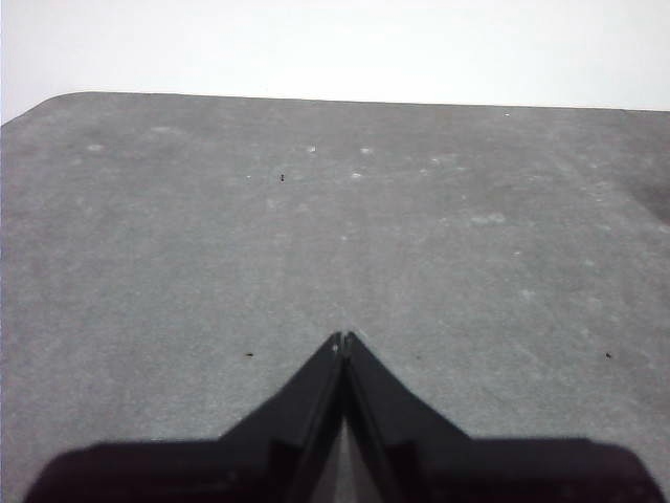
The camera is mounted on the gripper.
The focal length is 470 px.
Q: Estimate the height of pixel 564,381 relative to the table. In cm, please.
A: 0.0 cm
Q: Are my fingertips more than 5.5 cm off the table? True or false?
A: true
